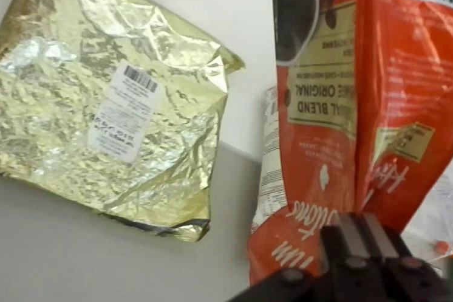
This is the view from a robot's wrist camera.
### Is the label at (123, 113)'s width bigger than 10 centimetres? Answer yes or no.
no

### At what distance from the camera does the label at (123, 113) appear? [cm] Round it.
51 centimetres

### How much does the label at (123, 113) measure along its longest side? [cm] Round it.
11 centimetres

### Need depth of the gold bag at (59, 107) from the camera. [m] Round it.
0.46 metres

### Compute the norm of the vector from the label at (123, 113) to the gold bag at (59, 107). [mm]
69 millimetres

